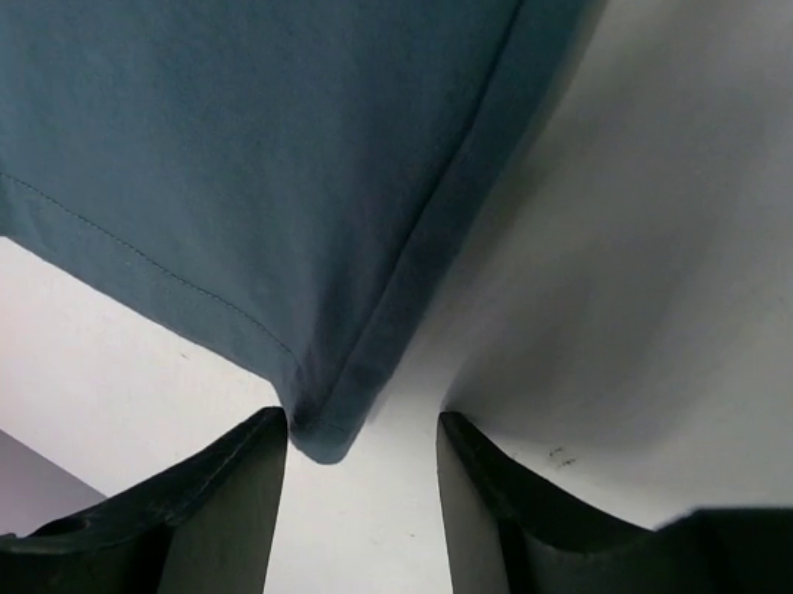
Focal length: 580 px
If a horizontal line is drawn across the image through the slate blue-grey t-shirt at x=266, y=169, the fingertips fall below it.
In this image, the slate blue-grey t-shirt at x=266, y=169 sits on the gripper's left.
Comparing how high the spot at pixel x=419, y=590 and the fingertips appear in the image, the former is lower.
